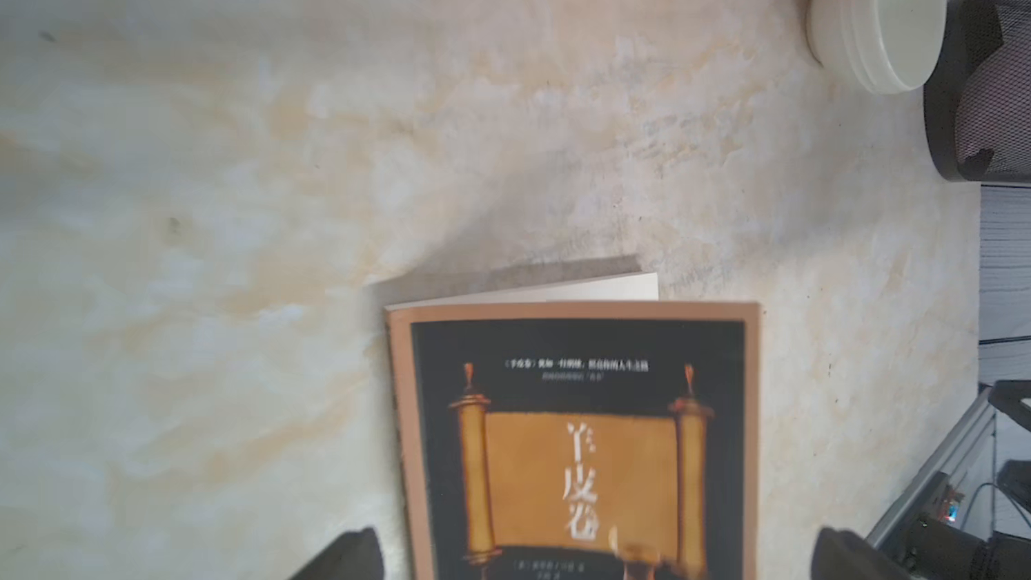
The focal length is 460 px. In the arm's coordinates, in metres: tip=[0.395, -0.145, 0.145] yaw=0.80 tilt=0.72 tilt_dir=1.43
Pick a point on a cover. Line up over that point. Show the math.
Cover: pixel (579, 413)
Going straight down, the gripper lands at: (414, 387)
Gap right in the image ≈ 0.053 m
Gap up in the image ≈ -0.010 m
Image right, in the arm's axes = (cos(yaw), sin(yaw)) = (cos(0.80), sin(0.80)) = (0.697, 0.717)
Image up, in the arm's axes = (-sin(yaw), cos(yaw)) = (-0.717, 0.697)
Move = gap right · image right + gap up · image up = 0.053 · (0.697, 0.717) + (-0.010) · (-0.717, 0.697) = (0.044, 0.031) m
Target = tip + move = (0.395, -0.145) + (0.044, 0.031) = (0.439, -0.114) m
Length of the move = √(0.044² + 0.031²) = 0.054 m
Already lined up (within 0.02 m)? 0.054 ≥ 0.02, so no
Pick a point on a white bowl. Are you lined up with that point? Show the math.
White bowl: pixel (846, 39)
Going straight down, the gripper lands at: (414, 387)
Gap right in the image ≈ 0.271 m
Gap up in the image ≈ 0.177 m
Image right, in the arm's axes = (cos(yaw), sin(yaw)) = (cos(0.80), sin(0.80)) = (0.697, 0.717)
Image up, in the arm's axes = (-sin(yaw), cos(yaw)) = (-0.717, 0.697)
Move = gap right · image right + gap up · image up = 0.271 · (0.697, 0.717) + 0.177 · (-0.717, 0.697) = (0.062, 0.318) m
Target = tip + move = (0.395, -0.145) + (0.062, 0.318) = (0.457, 0.173) m
Length of the move = √(0.062² + 0.318²) = 0.324 m
Lined up (within 0.02 m)? 0.324 ≥ 0.02, so no
